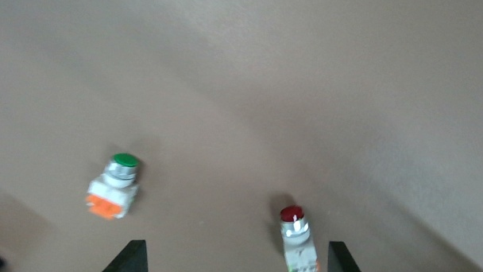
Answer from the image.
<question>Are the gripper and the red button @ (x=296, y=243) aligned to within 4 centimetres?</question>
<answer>No.</answer>
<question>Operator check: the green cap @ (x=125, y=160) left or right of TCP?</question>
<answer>left</answer>
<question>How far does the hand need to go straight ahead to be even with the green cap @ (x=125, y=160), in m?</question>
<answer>0.150</answer>
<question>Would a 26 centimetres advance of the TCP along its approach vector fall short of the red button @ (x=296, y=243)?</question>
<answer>No.</answer>
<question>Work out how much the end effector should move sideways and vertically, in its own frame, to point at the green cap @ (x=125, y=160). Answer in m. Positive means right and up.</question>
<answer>[-0.122, 0.031]</answer>
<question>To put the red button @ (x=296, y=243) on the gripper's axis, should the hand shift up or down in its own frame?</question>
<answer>down</answer>
